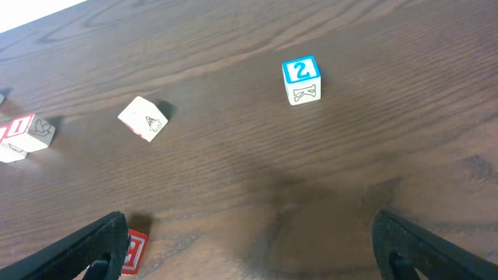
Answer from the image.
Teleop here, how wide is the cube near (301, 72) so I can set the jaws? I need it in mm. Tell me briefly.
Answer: 31 mm
